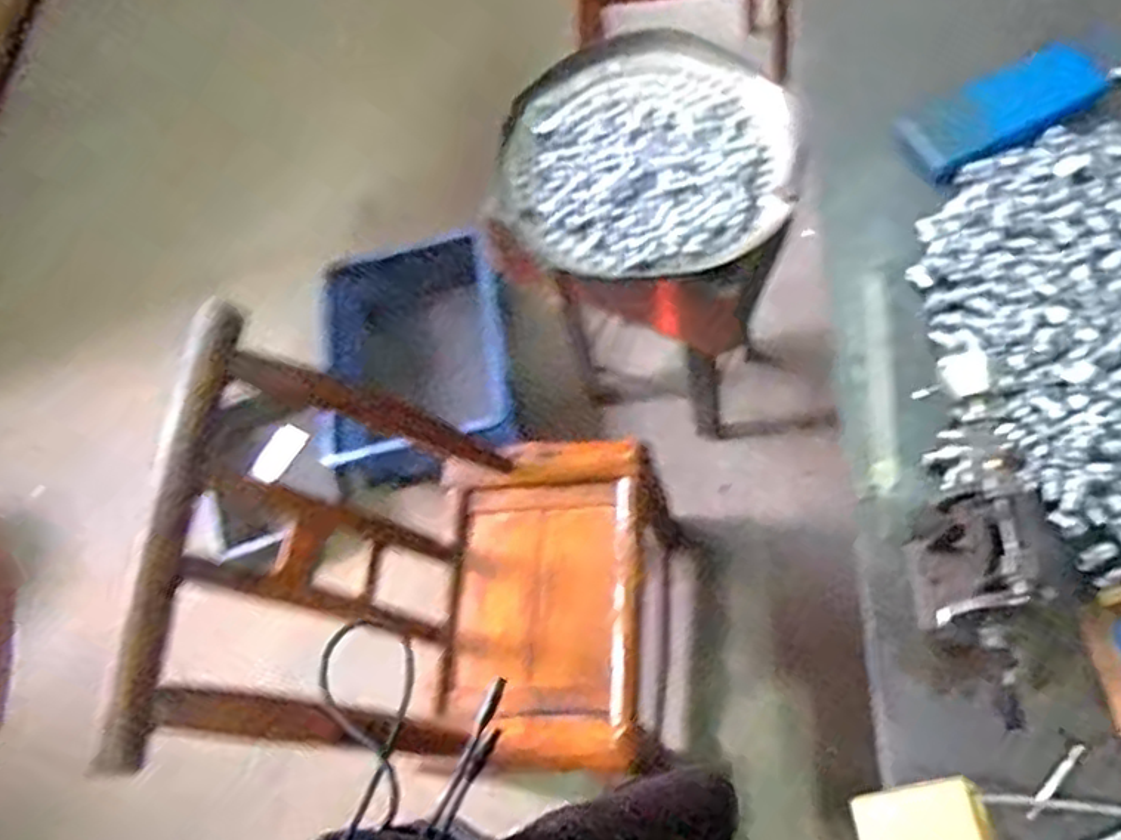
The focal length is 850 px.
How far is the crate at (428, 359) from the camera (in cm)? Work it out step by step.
Edges: (420, 243), (420, 483)
True span ≈ 40.9 cm
Span in the image = 483 − 243 = 240 px
Distance from the camera = focal length × true span / span in the image = 850 × 40.9 / 240 = 144.9 cm
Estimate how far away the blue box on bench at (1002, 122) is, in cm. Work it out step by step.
Edges: (922, 174), (1120, 67)
True span ≈ 27.4 cm
Span in the image = √((1120 − 922)² + (174 − 67)²) = 225 px
Distance from the camera = focal length × true span / span in the image = 850 × 27.4 / 225 = 103.5 cm
